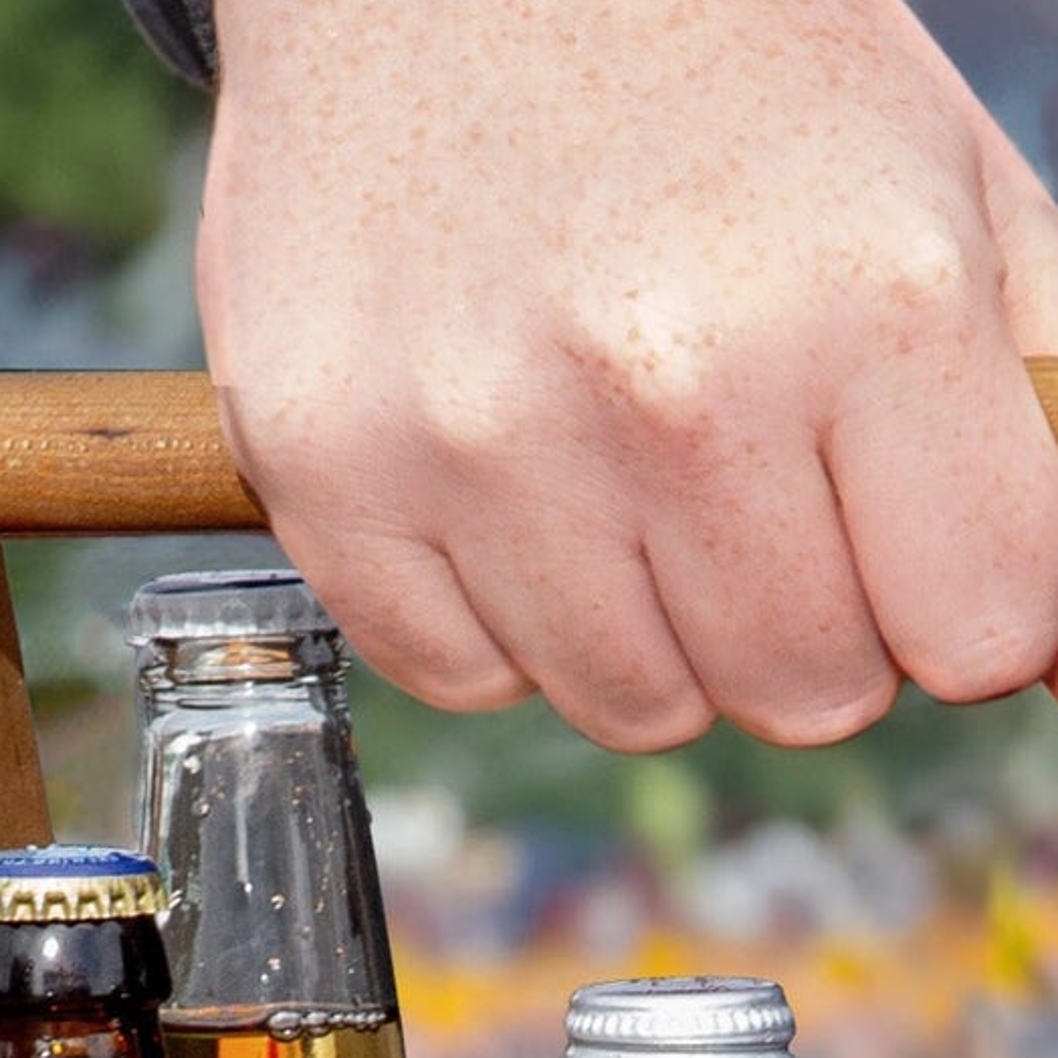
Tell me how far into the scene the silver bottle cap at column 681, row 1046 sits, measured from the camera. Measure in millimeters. 738 mm
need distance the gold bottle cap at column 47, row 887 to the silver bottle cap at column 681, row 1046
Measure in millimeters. 79 mm
